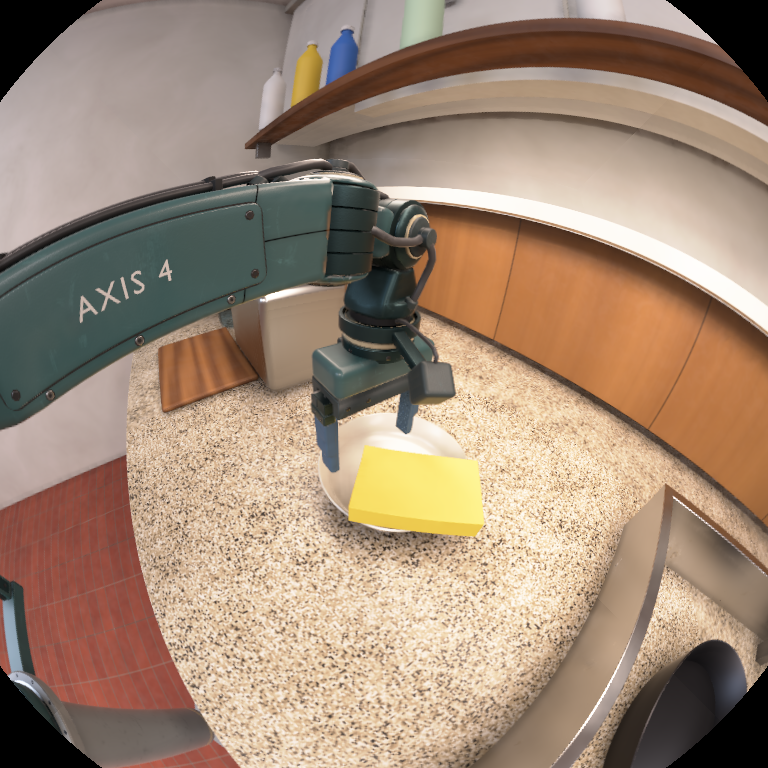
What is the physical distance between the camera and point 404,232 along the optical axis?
173mm

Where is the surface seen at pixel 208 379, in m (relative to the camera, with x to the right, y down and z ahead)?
(-0.370, -0.009, 0.528)

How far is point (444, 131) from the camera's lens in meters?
0.777

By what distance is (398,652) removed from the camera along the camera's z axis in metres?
0.200

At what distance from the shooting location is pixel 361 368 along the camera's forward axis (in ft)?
0.733

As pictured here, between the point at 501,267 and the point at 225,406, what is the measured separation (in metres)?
0.731

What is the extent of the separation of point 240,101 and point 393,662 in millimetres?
1949

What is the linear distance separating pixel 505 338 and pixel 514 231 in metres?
0.294

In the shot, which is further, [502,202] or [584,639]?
[502,202]

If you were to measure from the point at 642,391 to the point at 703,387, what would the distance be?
0.163 m

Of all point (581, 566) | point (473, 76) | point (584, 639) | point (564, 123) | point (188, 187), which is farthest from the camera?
point (564, 123)

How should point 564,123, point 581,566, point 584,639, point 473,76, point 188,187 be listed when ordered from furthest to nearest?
point 564,123
point 473,76
point 581,566
point 584,639
point 188,187

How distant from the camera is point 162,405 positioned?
444 millimetres

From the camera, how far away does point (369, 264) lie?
0.161 meters

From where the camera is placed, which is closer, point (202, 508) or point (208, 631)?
point (208, 631)

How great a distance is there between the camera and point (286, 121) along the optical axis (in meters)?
0.592

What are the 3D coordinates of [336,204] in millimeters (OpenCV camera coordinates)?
(-24, -91, 125)

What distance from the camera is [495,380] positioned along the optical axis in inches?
25.54

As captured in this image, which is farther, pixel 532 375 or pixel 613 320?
pixel 532 375

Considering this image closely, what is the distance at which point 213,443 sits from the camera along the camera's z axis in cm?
41.0

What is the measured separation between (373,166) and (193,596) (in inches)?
61.91

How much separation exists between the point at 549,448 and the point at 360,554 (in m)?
0.386

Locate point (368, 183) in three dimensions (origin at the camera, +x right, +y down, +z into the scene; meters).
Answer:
(-0.008, -0.108, 0.129)
